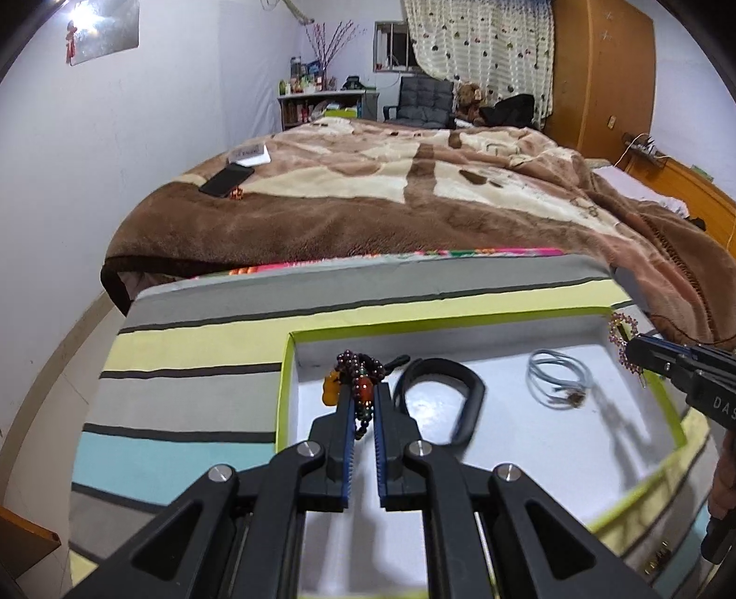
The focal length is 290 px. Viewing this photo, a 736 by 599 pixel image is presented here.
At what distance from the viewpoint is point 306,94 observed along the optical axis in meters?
1.871

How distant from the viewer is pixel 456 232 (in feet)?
1.554

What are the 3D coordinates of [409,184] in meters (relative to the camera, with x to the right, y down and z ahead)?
(0.098, -0.273, 0.638)

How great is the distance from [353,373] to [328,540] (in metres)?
0.089

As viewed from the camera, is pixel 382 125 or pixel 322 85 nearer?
pixel 382 125

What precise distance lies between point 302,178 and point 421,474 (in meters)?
0.682

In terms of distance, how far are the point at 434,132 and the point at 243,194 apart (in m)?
0.873

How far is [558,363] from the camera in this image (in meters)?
0.188

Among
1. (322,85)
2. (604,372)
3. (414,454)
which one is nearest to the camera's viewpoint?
(414,454)

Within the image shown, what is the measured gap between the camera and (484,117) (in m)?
1.711

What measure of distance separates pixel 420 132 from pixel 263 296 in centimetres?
115.2

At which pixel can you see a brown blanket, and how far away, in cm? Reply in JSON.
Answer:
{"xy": [390, 193], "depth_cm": 58.9}

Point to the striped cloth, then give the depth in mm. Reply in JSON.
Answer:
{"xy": [189, 385], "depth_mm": 170}

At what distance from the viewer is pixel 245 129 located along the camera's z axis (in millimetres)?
1658

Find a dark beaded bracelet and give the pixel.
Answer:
(355, 366)

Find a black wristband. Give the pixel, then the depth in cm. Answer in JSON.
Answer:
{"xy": [442, 394], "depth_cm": 17.3}

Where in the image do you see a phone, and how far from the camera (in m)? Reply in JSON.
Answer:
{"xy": [226, 181], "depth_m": 0.607}

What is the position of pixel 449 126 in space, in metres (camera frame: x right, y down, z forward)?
(0.620, -1.319, 1.849)

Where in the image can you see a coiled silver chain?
(556,378)

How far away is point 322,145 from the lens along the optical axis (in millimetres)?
858

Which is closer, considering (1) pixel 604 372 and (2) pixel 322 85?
(1) pixel 604 372

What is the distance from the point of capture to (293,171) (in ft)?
2.146

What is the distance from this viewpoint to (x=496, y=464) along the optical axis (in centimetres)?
13.5
